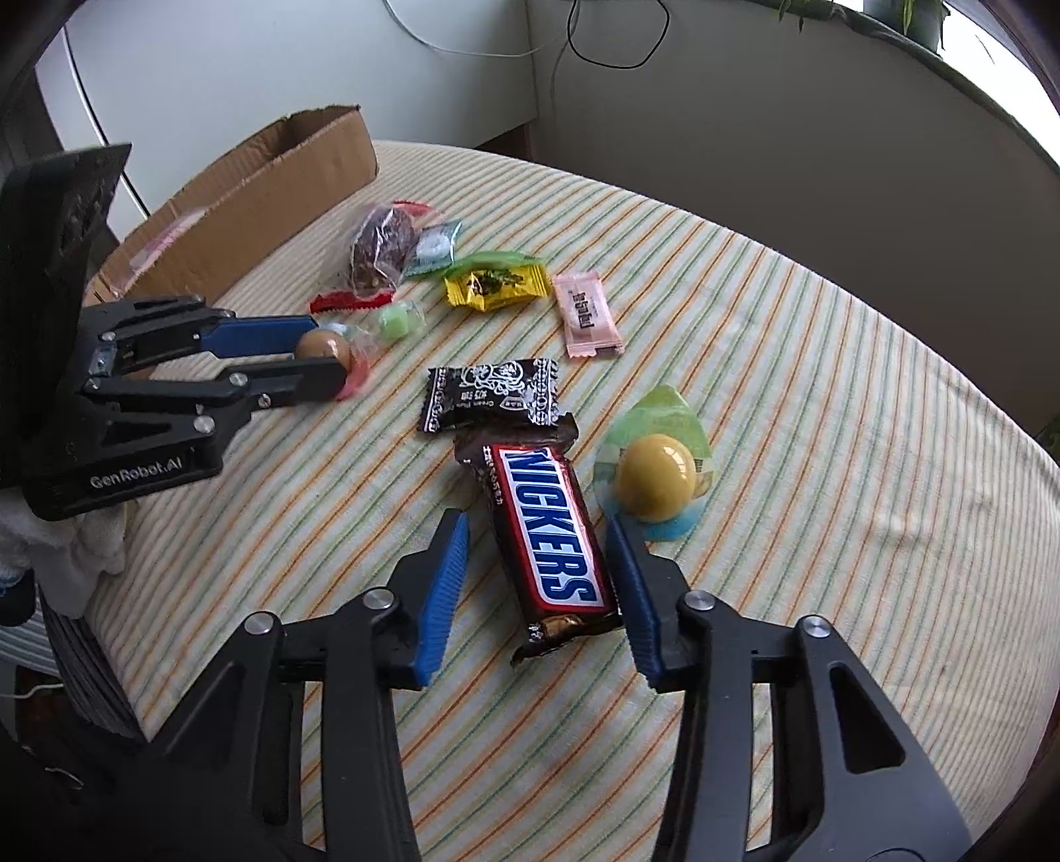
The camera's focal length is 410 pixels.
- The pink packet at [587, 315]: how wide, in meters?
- About 0.021 meters
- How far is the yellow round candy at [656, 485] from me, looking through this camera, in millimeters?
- About 116 millimeters
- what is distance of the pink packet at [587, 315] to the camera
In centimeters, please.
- About 16.3 centimeters
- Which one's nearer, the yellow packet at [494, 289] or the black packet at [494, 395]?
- The black packet
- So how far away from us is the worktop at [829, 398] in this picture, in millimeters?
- About 139 millimeters
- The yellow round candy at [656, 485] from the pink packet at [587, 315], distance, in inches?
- About 3.1 inches
